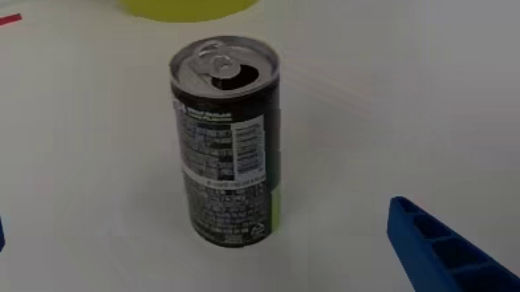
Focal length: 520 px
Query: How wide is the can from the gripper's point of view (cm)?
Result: 4.9 cm.
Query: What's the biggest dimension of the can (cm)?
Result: 11.0 cm.
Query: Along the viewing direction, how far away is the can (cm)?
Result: 22.9 cm.
